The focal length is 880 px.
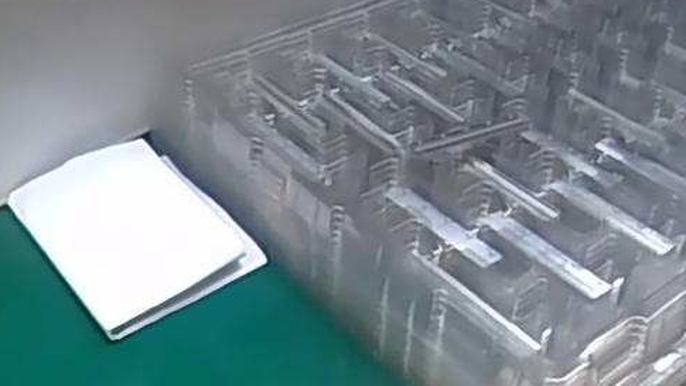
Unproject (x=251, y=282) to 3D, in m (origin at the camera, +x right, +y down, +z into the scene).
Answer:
(-0.058, 0.055, 0.558)

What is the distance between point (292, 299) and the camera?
553 mm

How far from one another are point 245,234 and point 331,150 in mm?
78

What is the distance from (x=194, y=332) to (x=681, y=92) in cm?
38.5

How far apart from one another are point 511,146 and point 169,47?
10.96 inches

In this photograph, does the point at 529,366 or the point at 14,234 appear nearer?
the point at 529,366

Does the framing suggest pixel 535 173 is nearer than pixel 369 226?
No

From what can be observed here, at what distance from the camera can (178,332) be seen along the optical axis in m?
0.517

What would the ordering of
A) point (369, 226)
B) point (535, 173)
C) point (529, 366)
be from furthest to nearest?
point (535, 173) → point (369, 226) → point (529, 366)

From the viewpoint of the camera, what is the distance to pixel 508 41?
70.6 cm

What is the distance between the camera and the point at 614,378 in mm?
437

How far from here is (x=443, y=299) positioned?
0.467m

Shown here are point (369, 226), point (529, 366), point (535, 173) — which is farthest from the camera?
point (535, 173)

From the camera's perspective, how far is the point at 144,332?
1.678 feet

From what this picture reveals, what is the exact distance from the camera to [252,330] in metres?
0.531

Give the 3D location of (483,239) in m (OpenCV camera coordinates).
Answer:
(0.080, 0.026, 0.513)

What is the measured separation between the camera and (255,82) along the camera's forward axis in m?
0.642

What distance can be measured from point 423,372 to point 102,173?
10.83 inches

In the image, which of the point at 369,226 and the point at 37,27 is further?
the point at 37,27

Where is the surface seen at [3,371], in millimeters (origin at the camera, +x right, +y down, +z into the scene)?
(-188, 98, 496)

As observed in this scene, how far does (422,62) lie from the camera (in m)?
0.680

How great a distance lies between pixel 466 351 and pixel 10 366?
252mm

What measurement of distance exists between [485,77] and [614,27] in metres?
0.141
